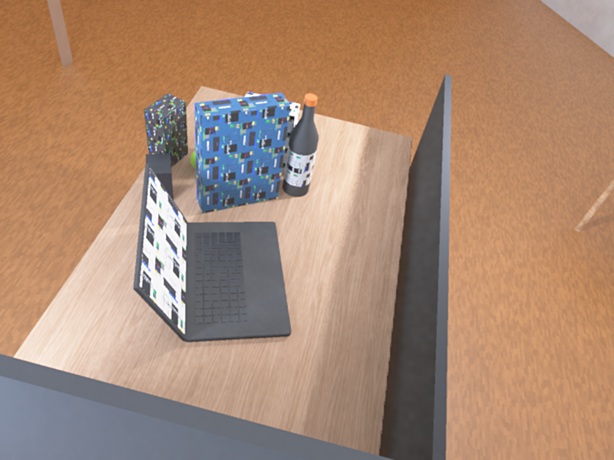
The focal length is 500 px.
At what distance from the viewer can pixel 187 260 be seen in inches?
47.14

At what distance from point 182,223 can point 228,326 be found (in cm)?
29.9

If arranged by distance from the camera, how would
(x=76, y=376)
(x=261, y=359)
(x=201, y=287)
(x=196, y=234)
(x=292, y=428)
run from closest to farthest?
(x=76, y=376) → (x=292, y=428) → (x=261, y=359) → (x=201, y=287) → (x=196, y=234)

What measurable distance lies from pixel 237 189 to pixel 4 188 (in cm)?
138.5

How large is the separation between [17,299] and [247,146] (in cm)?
115.9

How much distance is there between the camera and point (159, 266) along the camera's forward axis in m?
1.02

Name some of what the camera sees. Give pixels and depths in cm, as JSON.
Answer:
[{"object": "bottle", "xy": [302, 151], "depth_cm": 129.6}, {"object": "laptop", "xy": [209, 272], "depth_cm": 118.1}, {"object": "box", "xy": [167, 127], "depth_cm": 131.9}]

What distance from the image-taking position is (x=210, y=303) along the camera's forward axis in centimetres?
112.3

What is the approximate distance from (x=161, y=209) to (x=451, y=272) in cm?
144.4

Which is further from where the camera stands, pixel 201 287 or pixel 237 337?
pixel 201 287

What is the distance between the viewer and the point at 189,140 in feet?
4.97

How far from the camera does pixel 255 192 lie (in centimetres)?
134.4

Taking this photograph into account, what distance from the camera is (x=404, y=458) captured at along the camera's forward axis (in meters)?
0.89

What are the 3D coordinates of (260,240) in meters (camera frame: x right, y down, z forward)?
(-0.117, 0.026, 1.272)

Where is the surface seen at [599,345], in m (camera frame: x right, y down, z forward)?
(1.178, 0.466, 2.032)

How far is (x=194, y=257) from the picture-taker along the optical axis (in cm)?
120.7

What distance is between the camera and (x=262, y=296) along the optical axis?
45.61 inches

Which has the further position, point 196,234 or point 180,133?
point 180,133
